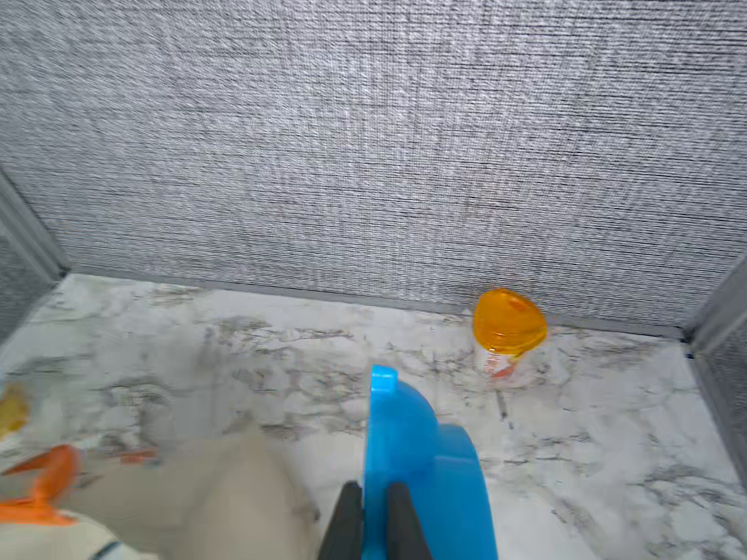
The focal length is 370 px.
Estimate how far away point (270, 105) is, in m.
0.461
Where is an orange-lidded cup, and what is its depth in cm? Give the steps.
Pixel: (507, 322)
Endpoints: (476, 306), (524, 353)
Span in the image = √((524 - 476)² + (353 - 306)²) = 67 px
Physical span ≈ 8.6 cm
Distance = focal length × physical span / span in the image = 370 × 8.6 / 67 = 47.5 cm
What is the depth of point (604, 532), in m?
0.446
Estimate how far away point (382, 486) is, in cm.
8.9
